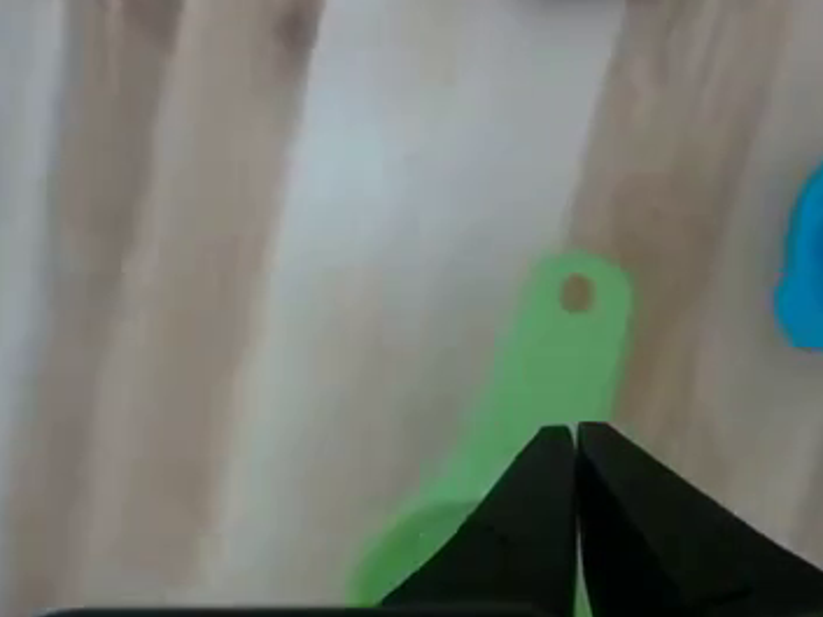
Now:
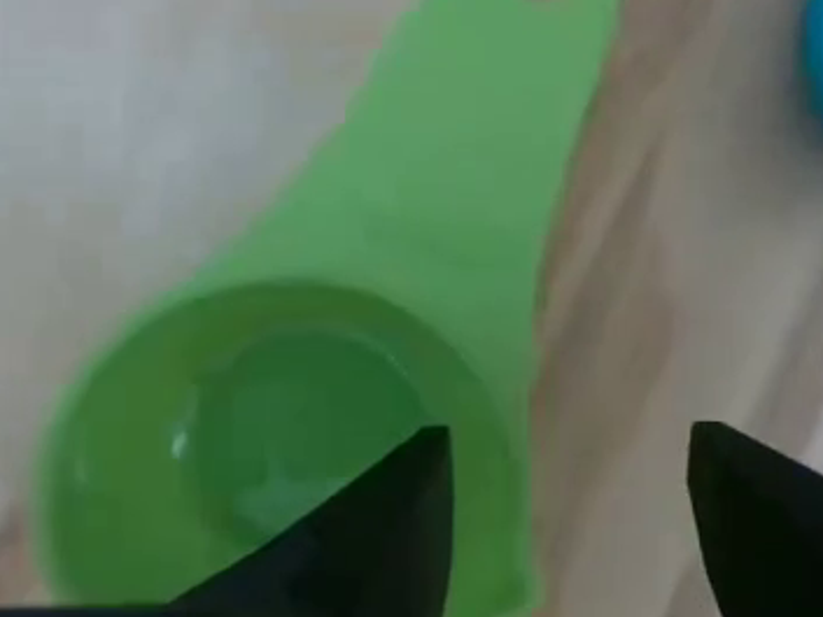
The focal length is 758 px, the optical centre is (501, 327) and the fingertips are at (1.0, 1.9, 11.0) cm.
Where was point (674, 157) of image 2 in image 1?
[708, 355]
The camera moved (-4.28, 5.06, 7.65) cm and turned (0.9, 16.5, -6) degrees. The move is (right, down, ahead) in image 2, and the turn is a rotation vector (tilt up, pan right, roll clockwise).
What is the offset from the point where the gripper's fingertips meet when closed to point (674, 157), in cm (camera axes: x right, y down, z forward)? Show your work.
Same point in image 1: (708, 355)
Lens distortion: small
Without the rotation = (708, 355) rotated by (-0.9, -16.5, 6) degrees = (481, 375)
Shift in y = 375 - 157 = 218 px
Pixels from centre = 375 - 327 = 48 px
Depth = (focal length · move down - pixels from centre · move ahead) / shift = (758 · 5.06 - 48 · 7.65) / 218 = (3835.48 - 367.2) / 218 = 3468.28 / 218 = 15.9 cm
Right of the camera = (x - centre x) · depth / focal length = (674 - 501) · 15.9 / 758 = 3.6 cm
Down from the camera = (y - centre y) · depth / focal length = (157 - 327) · 15.9 / 758 = -3.6 cm
From the fingertips = (right, down, depth) - fingertips = (3.6, -3.6, 15.9) - (1.0, 1.9, 11.0) = (2.6, -5.5, 4.9) cm
Between the fingers? no
